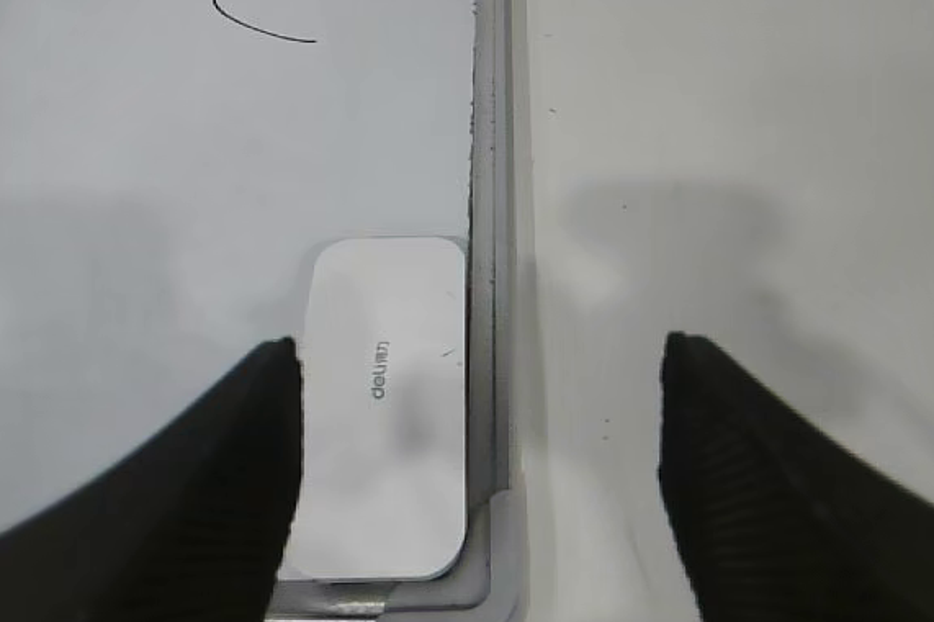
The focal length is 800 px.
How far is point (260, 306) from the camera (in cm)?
35.5
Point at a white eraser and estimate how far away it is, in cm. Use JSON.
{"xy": [381, 514], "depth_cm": 27.3}
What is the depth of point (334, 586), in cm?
28.3
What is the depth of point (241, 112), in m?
0.42
